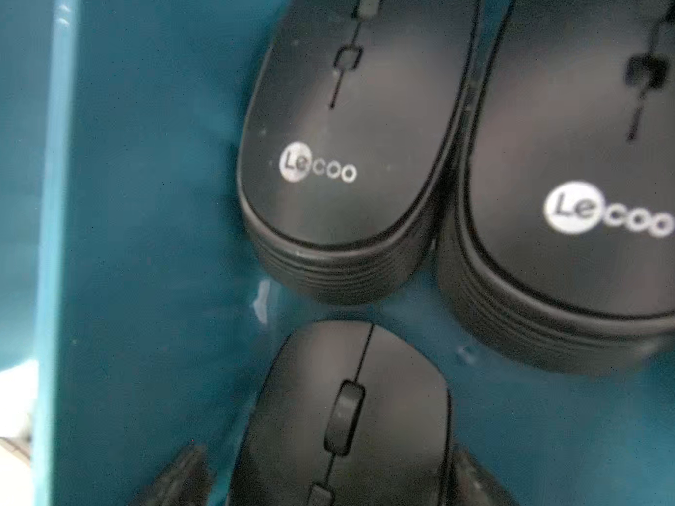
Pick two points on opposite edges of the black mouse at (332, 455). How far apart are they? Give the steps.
Real span ≈ 5.6 cm
Edge pixels: (242, 443), (447, 471)
Span in pixels = √((447 − 242)² + (471 − 443)²) = 207 px
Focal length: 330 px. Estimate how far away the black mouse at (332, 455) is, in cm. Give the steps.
Distance from the camera = focal length × real span / span in pixels = 330 × 5.6 / 207 = 8.9 cm
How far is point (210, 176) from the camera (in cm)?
9.4
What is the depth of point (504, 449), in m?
0.100
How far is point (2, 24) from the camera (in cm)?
9.5
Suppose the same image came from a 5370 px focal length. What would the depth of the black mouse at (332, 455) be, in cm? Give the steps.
Distance from the camera = focal length × real span / span in pixels = 5370 × 5.6 / 207 = 145.3 cm
